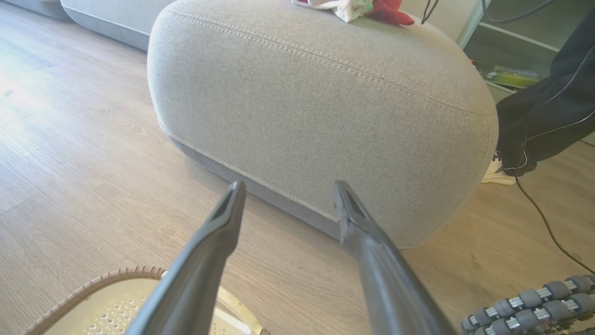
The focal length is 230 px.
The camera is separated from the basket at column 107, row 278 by twenty-one centimetres.
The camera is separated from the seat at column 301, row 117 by thirty centimetres.
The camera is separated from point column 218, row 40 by thirty-two centimetres.
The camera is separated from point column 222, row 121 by thirty-seven centimetres.
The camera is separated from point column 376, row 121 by twenty-seven centimetres.
